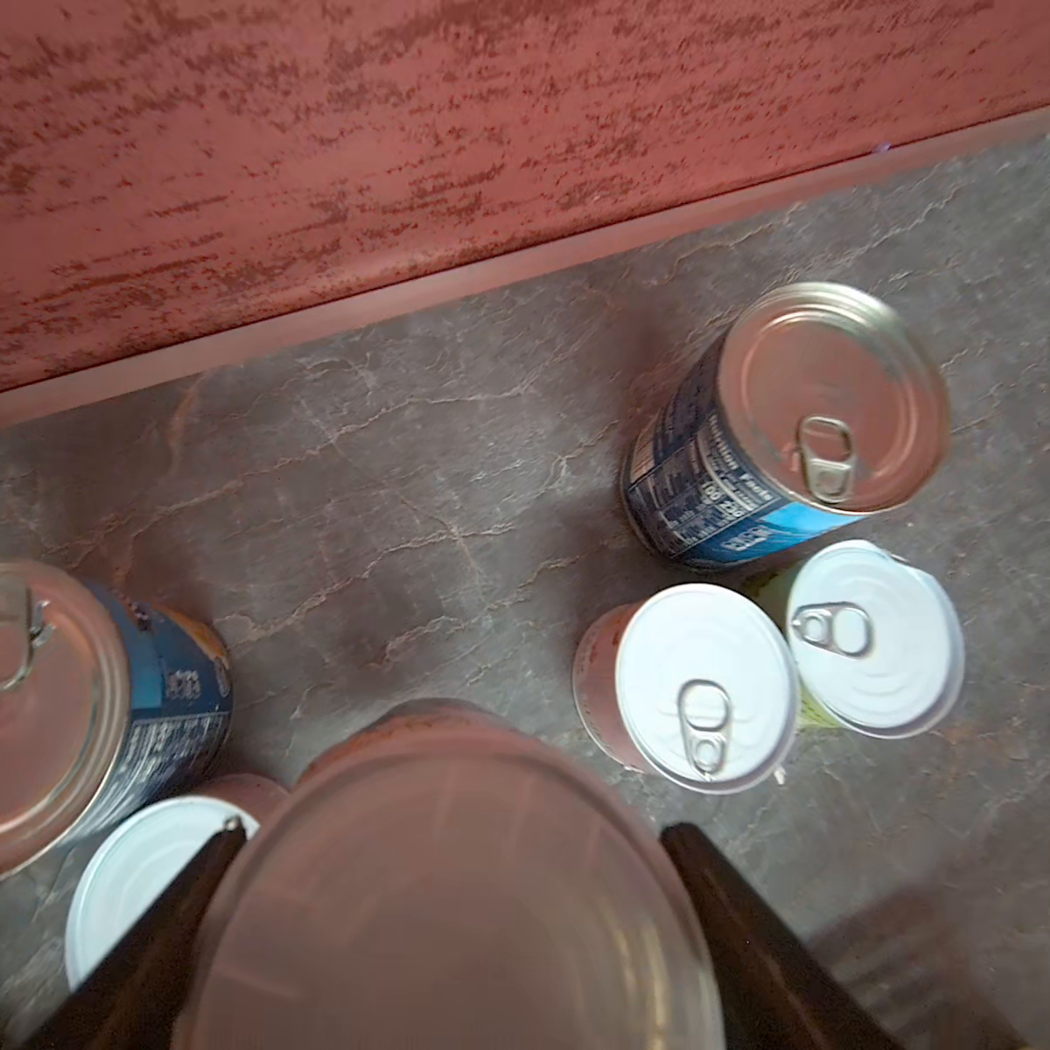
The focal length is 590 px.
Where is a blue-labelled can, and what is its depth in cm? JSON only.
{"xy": [801, 431], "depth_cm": 21.1}
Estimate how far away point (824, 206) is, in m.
0.372
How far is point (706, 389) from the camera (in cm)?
22.9
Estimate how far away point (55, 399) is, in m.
0.326
